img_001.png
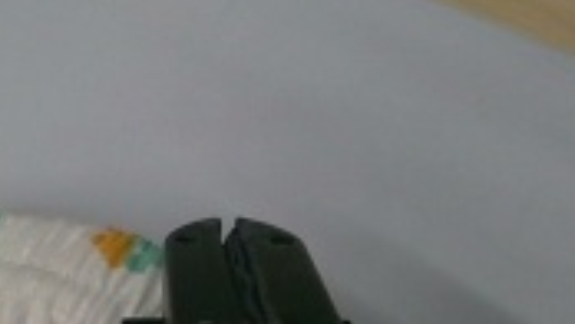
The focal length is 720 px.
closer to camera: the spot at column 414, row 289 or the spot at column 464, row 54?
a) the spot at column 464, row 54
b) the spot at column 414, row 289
b
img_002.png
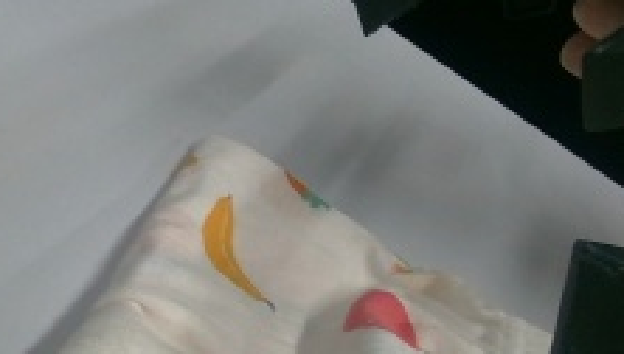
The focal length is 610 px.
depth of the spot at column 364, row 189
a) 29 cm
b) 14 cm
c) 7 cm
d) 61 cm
a
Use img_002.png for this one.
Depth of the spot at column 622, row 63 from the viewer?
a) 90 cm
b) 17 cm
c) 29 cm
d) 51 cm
b
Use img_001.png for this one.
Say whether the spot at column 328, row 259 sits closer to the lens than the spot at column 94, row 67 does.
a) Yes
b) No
a
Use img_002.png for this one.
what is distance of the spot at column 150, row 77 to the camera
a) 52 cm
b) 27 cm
b
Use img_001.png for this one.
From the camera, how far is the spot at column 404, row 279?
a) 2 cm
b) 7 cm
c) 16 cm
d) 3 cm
c
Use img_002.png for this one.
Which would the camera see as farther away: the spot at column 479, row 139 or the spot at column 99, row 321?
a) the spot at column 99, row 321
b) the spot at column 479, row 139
b
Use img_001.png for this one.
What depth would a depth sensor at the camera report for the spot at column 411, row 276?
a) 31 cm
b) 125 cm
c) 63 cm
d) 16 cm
d
